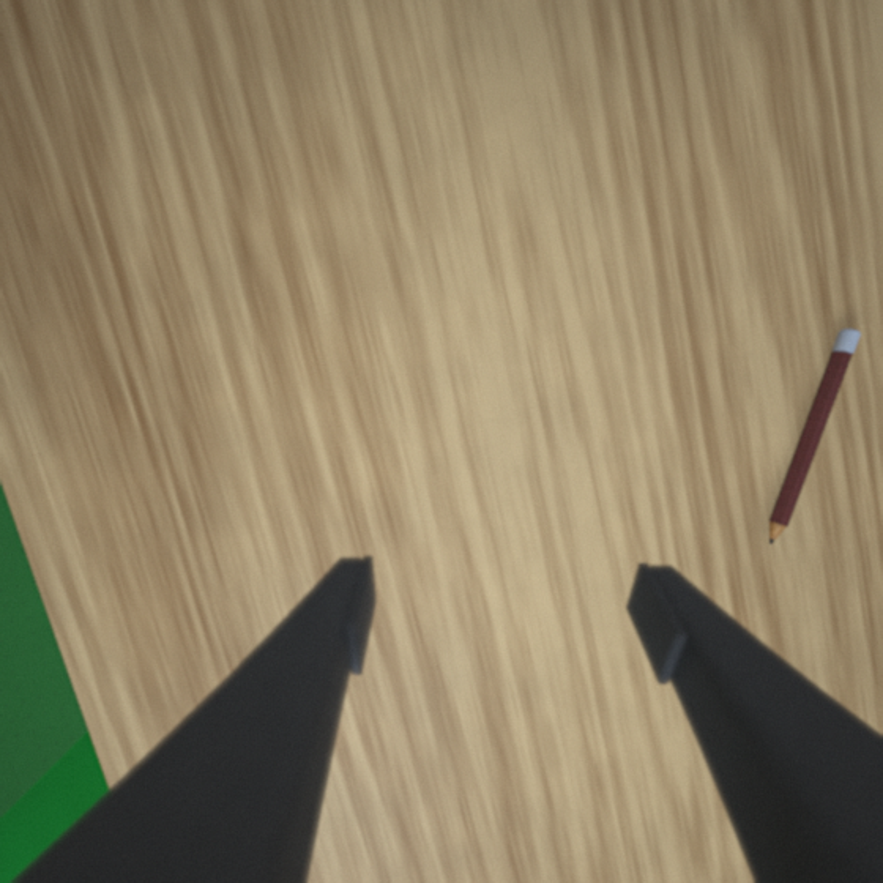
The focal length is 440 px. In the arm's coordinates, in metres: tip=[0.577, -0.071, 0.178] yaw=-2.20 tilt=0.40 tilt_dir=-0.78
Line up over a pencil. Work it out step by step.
Pencil: at (812, 431)
Spot straight below the gripper: (450, 461)
Gap right in the picture ~ 0.185 m
Gap up in the picture ~ 0.019 m
Picture right, in the arm's axes = (cos(yaw), sin(yaw)) = (cos(-2.20), sin(-2.20)) = (-0.589, -0.808)
Picture up, in the arm's axes = (-sin(yaw), cos(yaw)) = (0.808, -0.589)
Move = gap right * picture right + gap up * picture up = 0.185 * (-0.589, -0.808) + 0.019 * (0.808, -0.589) = (-0.094, -0.161) m
New position = tip + move = (0.577, -0.071) + (-0.094, -0.161) = (0.483, -0.232) m
Length of the move = sqrt((-0.094)**2 + (-0.161)**2) = 0.186 m
Lined up before the move (within 0.02 m)? 0.186 >= 0.02, so no
